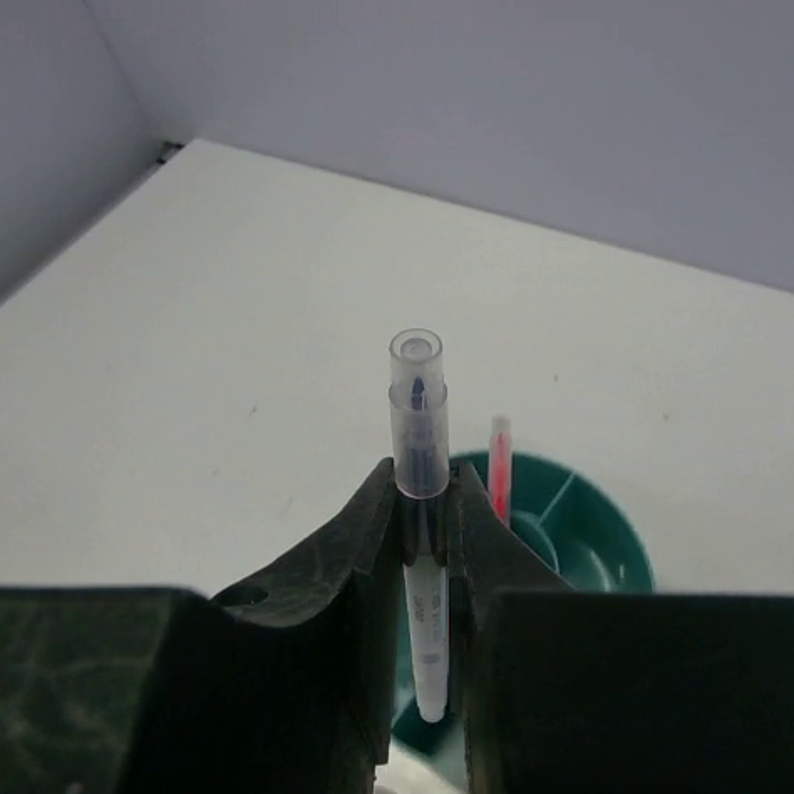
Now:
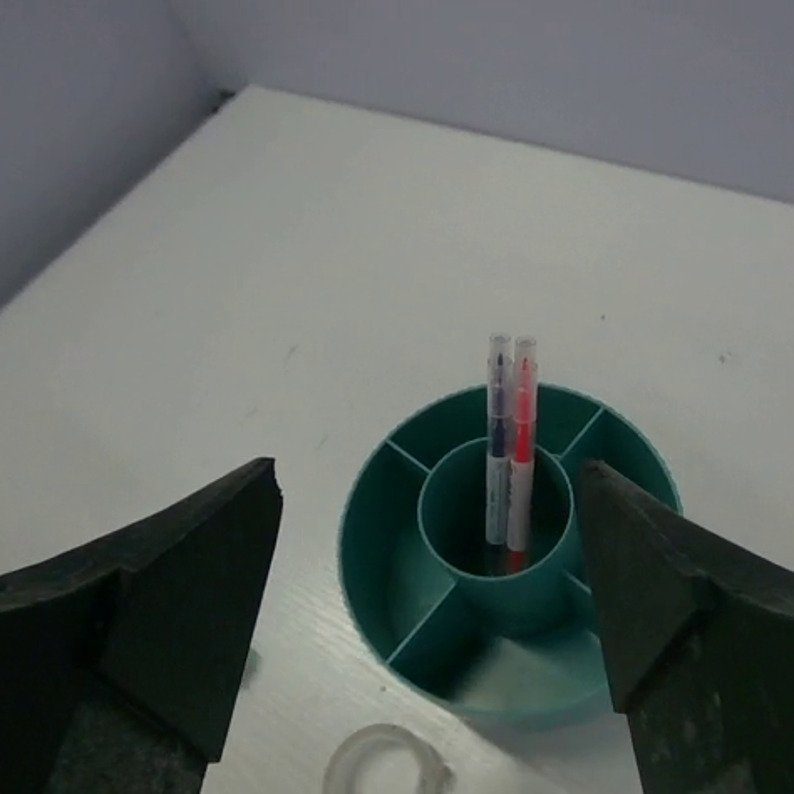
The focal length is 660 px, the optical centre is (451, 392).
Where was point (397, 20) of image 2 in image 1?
[353, 91]
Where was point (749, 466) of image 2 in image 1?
[696, 519]
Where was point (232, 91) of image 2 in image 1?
[176, 142]
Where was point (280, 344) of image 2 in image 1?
[239, 403]
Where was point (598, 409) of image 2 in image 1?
[570, 475]
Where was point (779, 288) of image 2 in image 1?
[712, 352]
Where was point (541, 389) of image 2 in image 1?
[517, 455]
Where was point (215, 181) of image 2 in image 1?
[162, 235]
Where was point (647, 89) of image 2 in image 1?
[591, 169]
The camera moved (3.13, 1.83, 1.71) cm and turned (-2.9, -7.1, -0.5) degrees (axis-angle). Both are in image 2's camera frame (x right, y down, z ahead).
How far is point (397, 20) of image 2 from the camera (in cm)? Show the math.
In image 1: (353, 91)
Lens distortion: small
Corrected for the turn = (353, 91) rotated by (2.9, 7.1, 0.5) degrees = (437, 53)
Shift in x = 437 - 397 = 40 px
Pixels from centre = 437 - 451 = -14 px
Depth = (focal length * move right - pixels from centre * move ahead) / shift = (660 * 3.13 - (-14) * 1.71) / 40 = (2065.8 - (-23.94)) / 40 = 2089.74 / 40 = 52.2 cm
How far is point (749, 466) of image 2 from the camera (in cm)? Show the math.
In image 1: (696, 519)
Lens distortion: small
Corrected for the turn = (696, 519) rotated by (2.9, 7.1, 0.5) degrees = (790, 493)
Shift in x = 790 - 749 = 41 px
Pixels from centre = 790 - 451 = 339 px
Depth = (focal length * move right - pixels from centre * move ahead) / shift = (660 * 3.13 - 339 * 1.71) / 41 = (2065.8 - 579.69) / 41 = 1486.11 / 41 = 36.2 cm
